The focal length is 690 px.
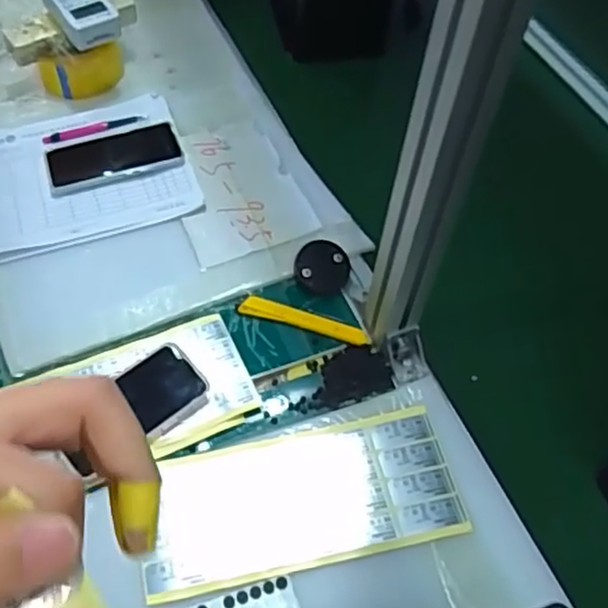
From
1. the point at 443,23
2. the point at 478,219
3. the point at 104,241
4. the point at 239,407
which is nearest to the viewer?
the point at 443,23

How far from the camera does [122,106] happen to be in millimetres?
870

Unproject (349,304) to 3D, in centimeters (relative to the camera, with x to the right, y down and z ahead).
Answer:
(4.8, 0.1, 74.2)

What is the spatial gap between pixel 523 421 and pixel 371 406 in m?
0.150

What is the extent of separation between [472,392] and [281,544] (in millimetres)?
247

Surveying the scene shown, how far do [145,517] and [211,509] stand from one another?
16.78 inches

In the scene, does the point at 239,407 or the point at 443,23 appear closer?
the point at 443,23

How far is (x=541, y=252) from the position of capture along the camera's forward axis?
2.852 feet

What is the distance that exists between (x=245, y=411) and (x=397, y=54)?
608 millimetres

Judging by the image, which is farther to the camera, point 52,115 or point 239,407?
point 52,115

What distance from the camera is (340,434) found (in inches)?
25.53

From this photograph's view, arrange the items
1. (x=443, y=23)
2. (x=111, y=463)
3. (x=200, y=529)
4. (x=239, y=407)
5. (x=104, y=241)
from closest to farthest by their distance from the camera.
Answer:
1. (x=111, y=463)
2. (x=443, y=23)
3. (x=200, y=529)
4. (x=239, y=407)
5. (x=104, y=241)

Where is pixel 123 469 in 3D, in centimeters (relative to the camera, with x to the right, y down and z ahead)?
(-5.2, 4.8, 19.4)

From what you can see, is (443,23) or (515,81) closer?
(443,23)

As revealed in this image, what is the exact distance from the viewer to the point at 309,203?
79.9cm

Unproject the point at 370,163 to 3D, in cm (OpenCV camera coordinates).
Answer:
(11.6, -25.1, 123.3)

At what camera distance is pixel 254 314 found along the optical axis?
0.718 metres

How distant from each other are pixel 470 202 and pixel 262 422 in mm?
386

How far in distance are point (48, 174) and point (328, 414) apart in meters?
0.454

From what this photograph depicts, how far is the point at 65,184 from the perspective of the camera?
795mm

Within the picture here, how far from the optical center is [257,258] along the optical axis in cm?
75.7

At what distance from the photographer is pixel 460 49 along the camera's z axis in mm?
433

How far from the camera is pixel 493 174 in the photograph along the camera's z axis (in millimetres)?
841
